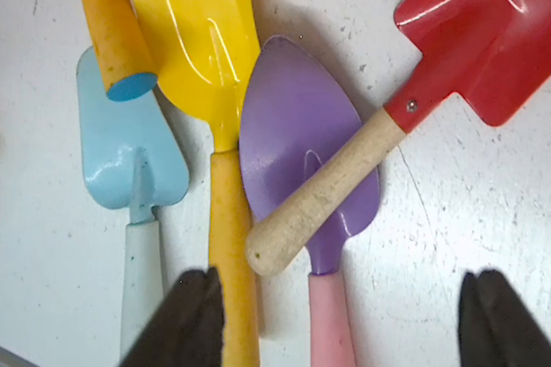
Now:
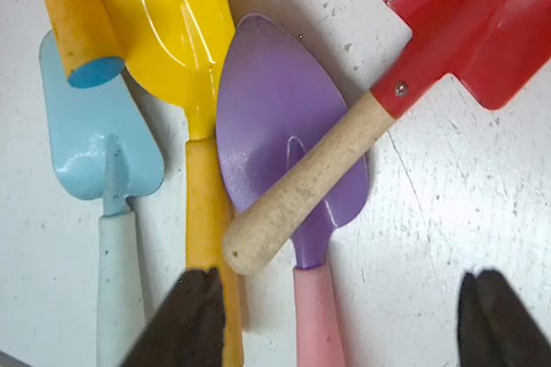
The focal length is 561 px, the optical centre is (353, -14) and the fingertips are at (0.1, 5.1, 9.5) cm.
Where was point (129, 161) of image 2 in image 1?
[155, 172]
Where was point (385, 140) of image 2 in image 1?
[395, 154]
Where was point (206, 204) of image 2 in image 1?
[228, 212]
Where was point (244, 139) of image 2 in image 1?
[265, 151]
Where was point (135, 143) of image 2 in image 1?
[161, 155]
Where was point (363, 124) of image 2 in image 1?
[376, 137]
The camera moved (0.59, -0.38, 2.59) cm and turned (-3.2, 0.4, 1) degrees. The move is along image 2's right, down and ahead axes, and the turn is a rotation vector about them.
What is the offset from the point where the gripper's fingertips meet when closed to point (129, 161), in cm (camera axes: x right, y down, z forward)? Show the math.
Same point in image 1: (155, 172)
Lens distortion: small
With the camera's turn undone = (155, 172) rotated by (3.2, -0.4, -1) degrees = (157, 142)
Parallax in x = 157 - 129 = 28 px
Pixels from centre = 157 - 353 = -196 px
Depth = (focal length · move right - pixels from centre · move ahead) / parallax = (561 · 0.59 - (-196) · 2.59) / 28 = (330.99 - (-507.64)) / 28 = 838.63 / 28 = 30.0 cm
Right of the camera ≈ -12.0 cm
Down from the camera ≈ 8.7 cm
Offset = (right, down, depth) - fingertips = (-12.0, 8.7, 30.0) - (0.1, 5.1, 9.5) = (-12.1, 3.6, 20.5) cm
If I closed now, would that point be between the fingertips? no
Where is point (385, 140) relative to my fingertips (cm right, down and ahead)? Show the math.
Same point in image 1: (395, 154)
Lens distortion: small, but non-square pixels can throw off triangulation
Depth by eye ≈ 25.5 cm
Right of the camera ≈ 1.4 cm
Down from the camera ≈ 6.5 cm
Offset = (right, down, depth) - fingertips = (1.4, 6.5, 25.5) - (0.1, 5.1, 9.5) = (1.3, 1.4, 16.0) cm
If I closed now, would that point be between the fingertips? no
